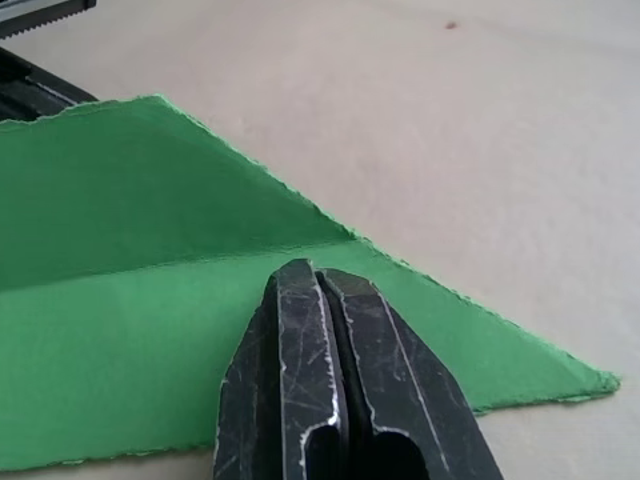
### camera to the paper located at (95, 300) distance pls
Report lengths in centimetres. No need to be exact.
Approximately 12 centimetres.

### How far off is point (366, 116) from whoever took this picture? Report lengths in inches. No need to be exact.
The camera is 6 inches from point (366, 116).

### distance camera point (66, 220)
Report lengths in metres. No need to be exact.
About 0.12 metres from the camera.

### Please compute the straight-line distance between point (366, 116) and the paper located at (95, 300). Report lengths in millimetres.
roughly 87 millimetres

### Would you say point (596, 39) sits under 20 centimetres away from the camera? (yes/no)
yes

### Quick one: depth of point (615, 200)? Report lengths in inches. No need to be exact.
Close to 5 inches.

